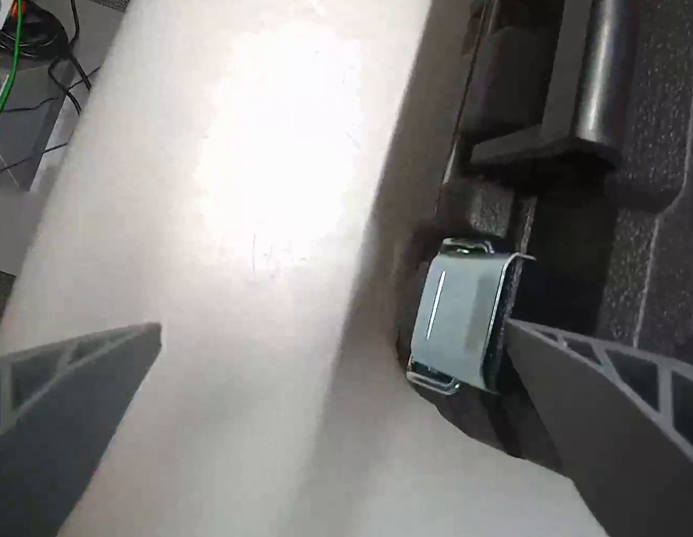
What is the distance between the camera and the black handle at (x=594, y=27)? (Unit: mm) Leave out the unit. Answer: 111
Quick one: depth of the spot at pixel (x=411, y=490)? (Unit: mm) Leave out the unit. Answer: 211
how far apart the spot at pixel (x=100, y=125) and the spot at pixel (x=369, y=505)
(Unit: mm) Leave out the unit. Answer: 179
